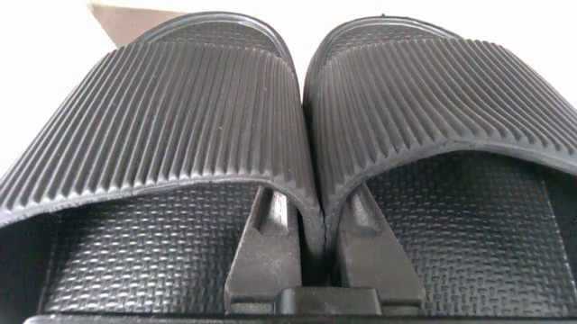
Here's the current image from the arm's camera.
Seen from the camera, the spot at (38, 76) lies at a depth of 24.3 cm.
